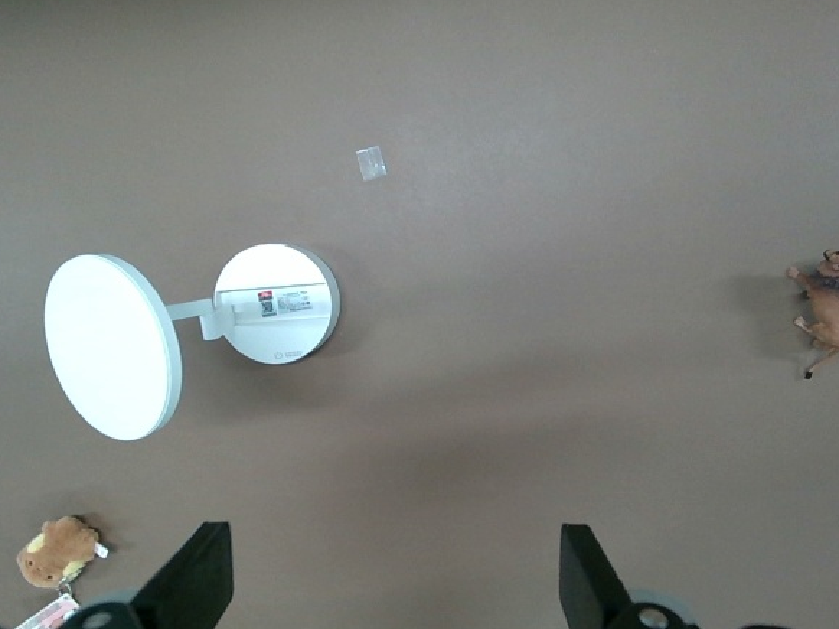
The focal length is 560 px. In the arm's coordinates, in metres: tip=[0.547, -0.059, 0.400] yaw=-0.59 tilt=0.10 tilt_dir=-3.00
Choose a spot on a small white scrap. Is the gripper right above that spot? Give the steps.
Small white scrap: at (372, 163)
Spot straight below the gripper: (451, 324)
Error right in the picture ≈ -0.075 m
Error up in the picture ≈ 0.162 m
Picture right, in the arm's axes = (cos(yaw), sin(yaw)) = (cos(-0.59), sin(-0.59)) = (0.831, -0.556)
Picture up, in the arm's axes = (-sin(yaw), cos(yaw)) = (0.556, 0.831)
Move = error right × picture right + error up × picture up = -0.075 × (0.831, -0.556) + 0.162 × (0.556, 0.831) = (0.028, 0.176) m
Goal = tip + move = (0.547, -0.059) + (0.028, 0.176) = (0.575, 0.117) m
Distance to move = √(0.028² + 0.176²) = 0.178 m
Lined up (within 0.02 m)? 0.178 ≥ 0.02, so no
